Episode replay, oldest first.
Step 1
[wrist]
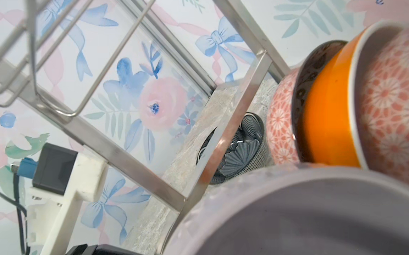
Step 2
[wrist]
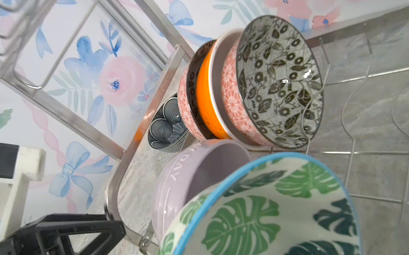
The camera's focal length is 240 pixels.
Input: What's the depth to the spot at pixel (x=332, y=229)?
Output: 13.7 cm
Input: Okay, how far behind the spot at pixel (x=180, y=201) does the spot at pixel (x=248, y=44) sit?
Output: 10.1 cm
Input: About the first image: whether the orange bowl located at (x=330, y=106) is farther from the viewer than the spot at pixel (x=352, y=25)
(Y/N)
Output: N
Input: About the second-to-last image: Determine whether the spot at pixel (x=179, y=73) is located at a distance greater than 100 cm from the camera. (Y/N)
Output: N
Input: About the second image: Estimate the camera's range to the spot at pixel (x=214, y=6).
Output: 50.1 cm
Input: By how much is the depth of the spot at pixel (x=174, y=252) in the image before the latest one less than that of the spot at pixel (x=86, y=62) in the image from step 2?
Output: 52.3 cm
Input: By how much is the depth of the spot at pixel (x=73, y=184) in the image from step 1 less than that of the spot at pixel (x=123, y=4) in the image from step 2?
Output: 47.6 cm
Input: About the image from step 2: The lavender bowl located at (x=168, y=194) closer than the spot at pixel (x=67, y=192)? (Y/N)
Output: Y
